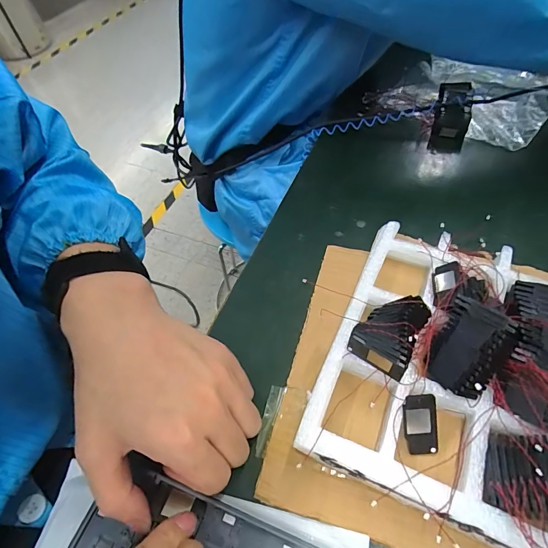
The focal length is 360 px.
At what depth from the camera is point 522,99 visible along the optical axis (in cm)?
44.9

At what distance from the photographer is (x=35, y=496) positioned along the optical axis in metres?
0.30

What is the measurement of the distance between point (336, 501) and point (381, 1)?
39.9 centimetres

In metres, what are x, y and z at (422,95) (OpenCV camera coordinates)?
(0.202, -0.242, 0.490)

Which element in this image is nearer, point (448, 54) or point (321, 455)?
point (321, 455)

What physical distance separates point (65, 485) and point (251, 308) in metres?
0.18

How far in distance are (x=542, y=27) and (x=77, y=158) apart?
40.1cm

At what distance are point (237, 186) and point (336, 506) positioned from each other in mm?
450

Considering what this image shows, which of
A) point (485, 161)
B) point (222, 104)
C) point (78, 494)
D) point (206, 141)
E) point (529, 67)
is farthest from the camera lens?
point (206, 141)

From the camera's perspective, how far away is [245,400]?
24.0cm

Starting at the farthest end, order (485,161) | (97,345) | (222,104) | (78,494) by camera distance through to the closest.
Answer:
(222,104)
(485,161)
(78,494)
(97,345)

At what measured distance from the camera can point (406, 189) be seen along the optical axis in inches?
16.09

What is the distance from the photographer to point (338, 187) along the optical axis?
0.40 metres

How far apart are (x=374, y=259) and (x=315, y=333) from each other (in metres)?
0.08

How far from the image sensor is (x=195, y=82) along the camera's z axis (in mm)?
500

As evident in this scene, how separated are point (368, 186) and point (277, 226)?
0.399 ft

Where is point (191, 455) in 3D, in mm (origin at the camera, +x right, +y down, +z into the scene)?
(-46, 101, 201)

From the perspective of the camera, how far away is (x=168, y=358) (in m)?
0.22

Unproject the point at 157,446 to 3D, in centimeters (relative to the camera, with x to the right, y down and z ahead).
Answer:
(-6.5, 9.5, 19.9)

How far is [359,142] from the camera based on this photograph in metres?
0.44

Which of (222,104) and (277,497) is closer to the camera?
(277,497)

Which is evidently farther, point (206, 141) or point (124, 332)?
point (206, 141)

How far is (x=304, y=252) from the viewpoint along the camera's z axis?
349 millimetres
